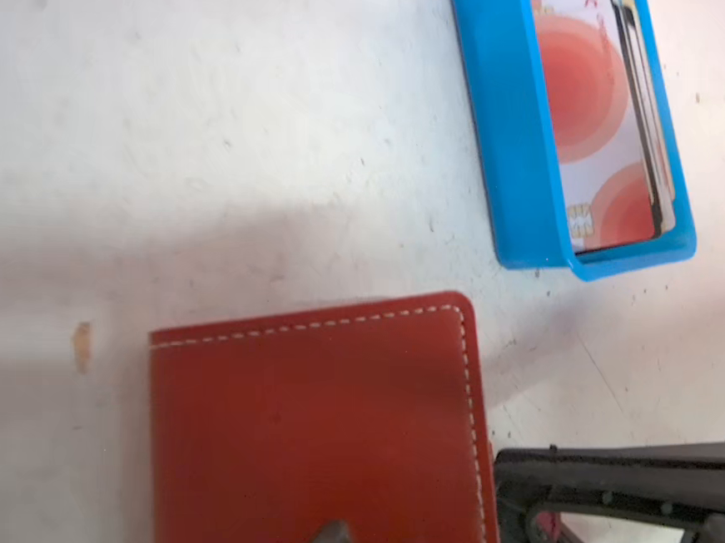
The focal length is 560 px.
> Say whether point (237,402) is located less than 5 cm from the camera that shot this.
nope
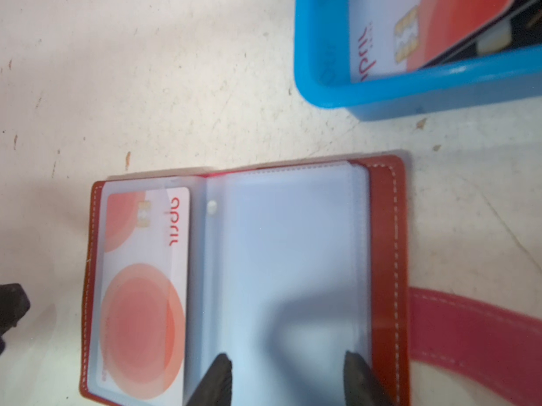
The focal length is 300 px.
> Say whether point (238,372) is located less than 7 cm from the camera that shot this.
nope
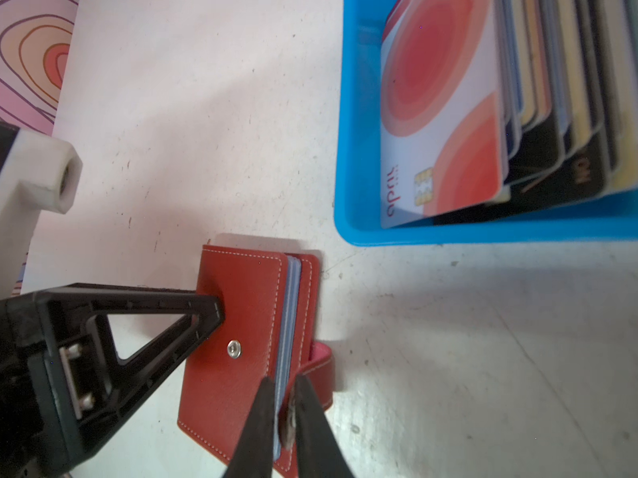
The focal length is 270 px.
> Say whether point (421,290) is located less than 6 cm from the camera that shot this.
nope
